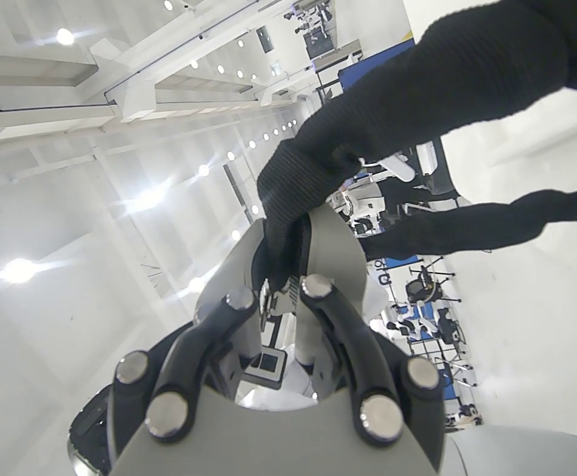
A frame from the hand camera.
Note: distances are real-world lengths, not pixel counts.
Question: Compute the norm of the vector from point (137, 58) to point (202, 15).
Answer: Straight line: 148.6 cm.

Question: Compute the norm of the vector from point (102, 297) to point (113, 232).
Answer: Straight line: 113.7 cm.

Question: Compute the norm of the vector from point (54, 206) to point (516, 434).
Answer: Straight line: 543.8 cm.

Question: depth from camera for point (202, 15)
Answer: That's 493.0 cm.

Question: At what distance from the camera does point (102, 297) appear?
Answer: The depth is 450.8 cm.

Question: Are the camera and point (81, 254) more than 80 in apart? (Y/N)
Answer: Y

